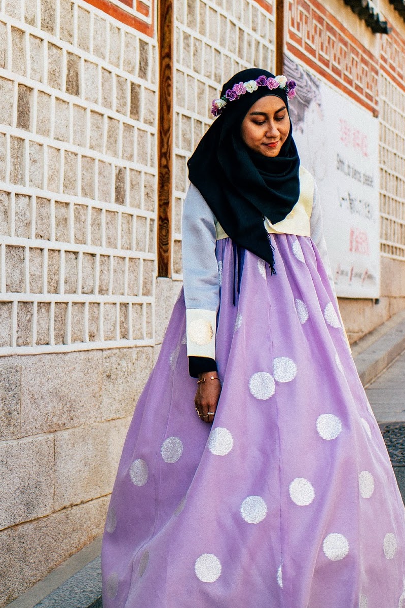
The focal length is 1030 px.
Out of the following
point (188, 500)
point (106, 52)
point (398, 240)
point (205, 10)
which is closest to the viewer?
point (188, 500)

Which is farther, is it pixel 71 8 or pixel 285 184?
pixel 71 8

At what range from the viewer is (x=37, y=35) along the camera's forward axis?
4340 millimetres

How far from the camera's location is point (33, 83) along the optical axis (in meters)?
4.30

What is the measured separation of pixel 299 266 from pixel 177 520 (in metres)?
0.98

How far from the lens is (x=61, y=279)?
4581 millimetres

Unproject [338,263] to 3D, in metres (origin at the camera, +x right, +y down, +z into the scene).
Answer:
(1.22, -0.37, 9.29)

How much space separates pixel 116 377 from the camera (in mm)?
5064

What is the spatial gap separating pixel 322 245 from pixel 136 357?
170 centimetres

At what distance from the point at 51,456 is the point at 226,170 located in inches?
60.9

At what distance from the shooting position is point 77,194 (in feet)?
15.5

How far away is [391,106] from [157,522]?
29.2ft

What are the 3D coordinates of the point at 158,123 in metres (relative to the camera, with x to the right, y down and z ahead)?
(-0.25, -1.01, 5.81)

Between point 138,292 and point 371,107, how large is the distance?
6031 mm

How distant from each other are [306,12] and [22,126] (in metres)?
5.16

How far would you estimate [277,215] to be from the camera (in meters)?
3.60

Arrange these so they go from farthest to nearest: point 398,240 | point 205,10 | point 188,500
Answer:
point 398,240
point 205,10
point 188,500

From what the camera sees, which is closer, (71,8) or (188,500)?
(188,500)

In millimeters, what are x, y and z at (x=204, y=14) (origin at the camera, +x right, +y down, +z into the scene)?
(10, -1806, 6454)

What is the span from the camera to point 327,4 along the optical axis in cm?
943

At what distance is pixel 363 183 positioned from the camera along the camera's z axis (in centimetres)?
1025

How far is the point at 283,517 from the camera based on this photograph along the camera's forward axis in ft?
10.6

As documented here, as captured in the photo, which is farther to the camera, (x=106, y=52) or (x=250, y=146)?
(x=106, y=52)
